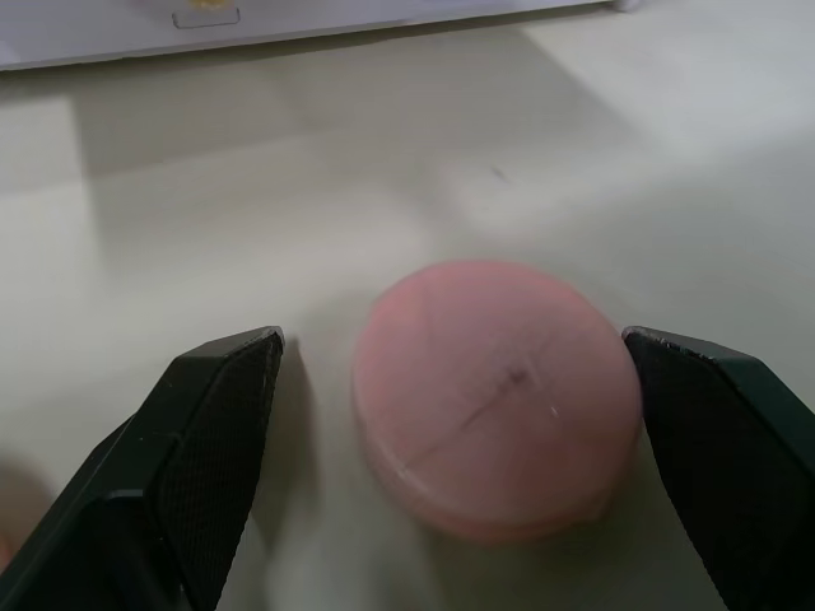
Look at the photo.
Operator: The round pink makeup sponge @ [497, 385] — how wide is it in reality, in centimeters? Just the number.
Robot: 4.9
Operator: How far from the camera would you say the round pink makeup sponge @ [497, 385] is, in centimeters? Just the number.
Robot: 8.3
